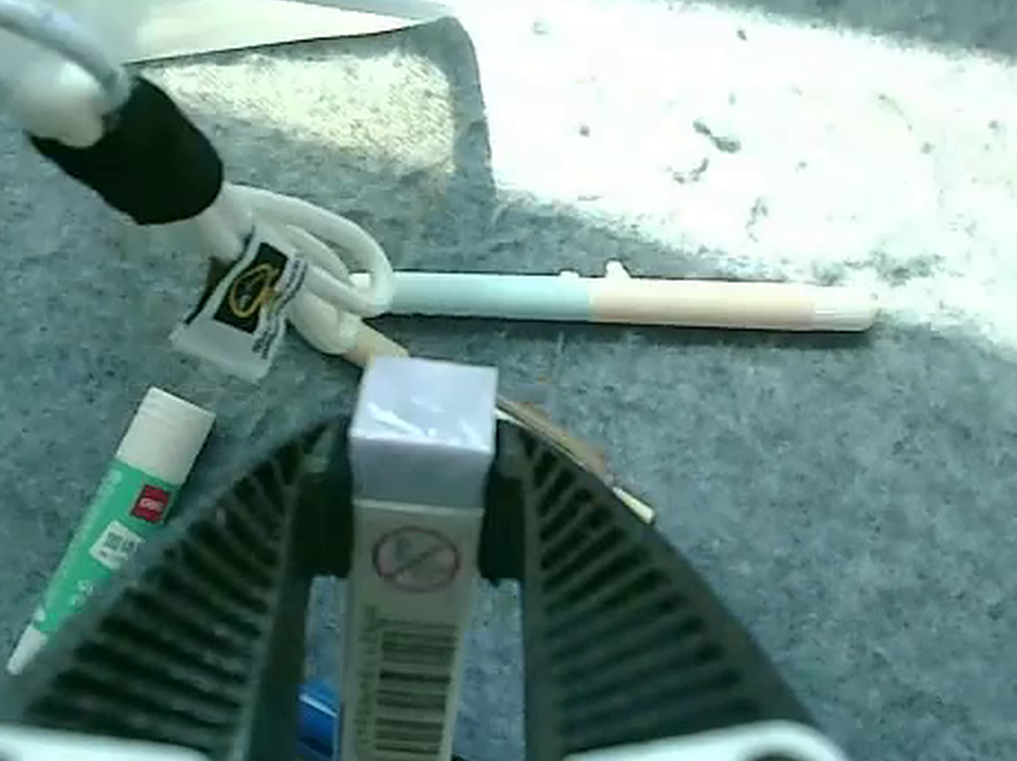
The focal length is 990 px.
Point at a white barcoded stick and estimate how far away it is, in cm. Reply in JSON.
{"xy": [404, 603], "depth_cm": 12.4}
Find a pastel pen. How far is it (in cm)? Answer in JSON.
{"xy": [623, 301], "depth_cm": 26.2}
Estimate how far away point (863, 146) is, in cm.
27.6
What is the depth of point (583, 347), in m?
0.27
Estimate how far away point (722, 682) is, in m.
0.08
